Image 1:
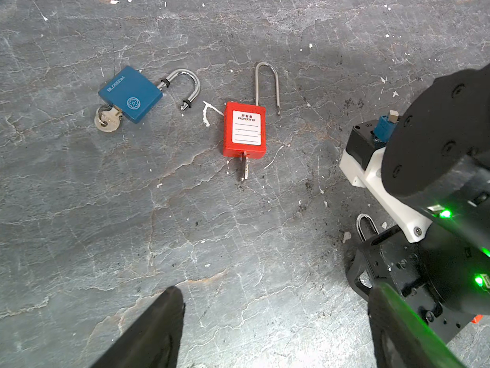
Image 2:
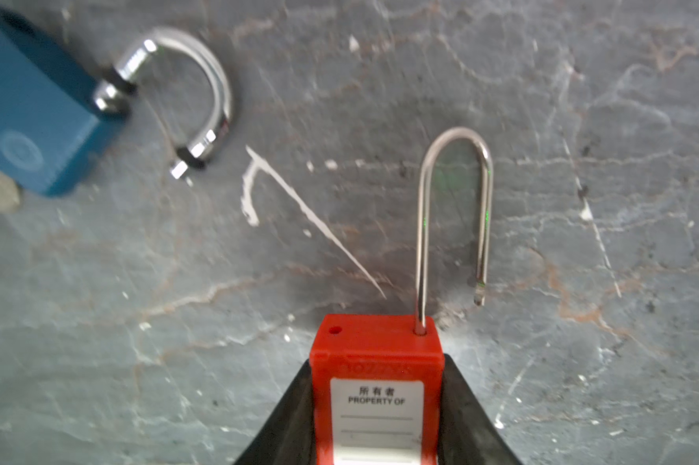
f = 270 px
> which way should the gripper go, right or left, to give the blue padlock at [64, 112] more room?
Right.
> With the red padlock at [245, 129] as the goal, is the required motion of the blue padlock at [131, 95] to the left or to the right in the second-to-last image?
Right.
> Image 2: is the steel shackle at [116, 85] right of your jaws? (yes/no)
No.
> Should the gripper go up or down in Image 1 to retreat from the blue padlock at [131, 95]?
Down.
